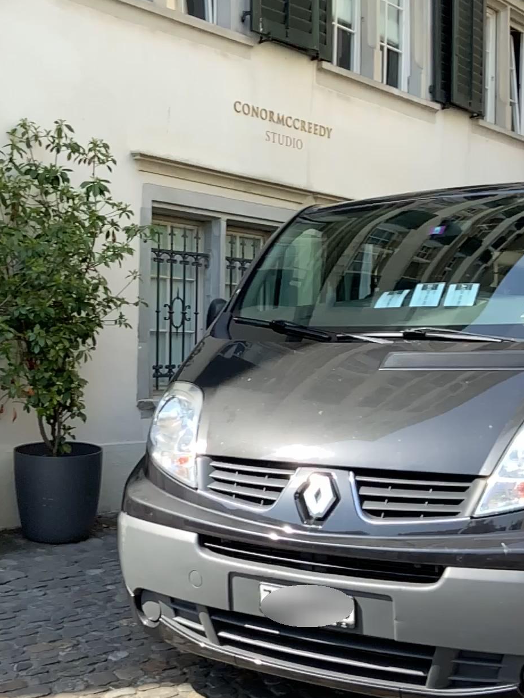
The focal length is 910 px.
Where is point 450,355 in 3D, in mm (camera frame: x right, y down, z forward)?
(619, 24, 3012)

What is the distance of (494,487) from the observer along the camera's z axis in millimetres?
2574

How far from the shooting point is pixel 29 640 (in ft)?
12.0

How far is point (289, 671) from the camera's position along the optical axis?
3.16 meters

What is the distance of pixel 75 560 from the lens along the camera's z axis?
4.85 m

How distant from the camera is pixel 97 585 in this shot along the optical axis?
4391mm

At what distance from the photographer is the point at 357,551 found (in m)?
2.61

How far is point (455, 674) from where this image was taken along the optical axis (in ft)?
9.71

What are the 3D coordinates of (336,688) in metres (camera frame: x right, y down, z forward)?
(0.26, 1.20, 3.17)

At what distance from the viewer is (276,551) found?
2.72m

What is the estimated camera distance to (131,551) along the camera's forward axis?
10.7 ft
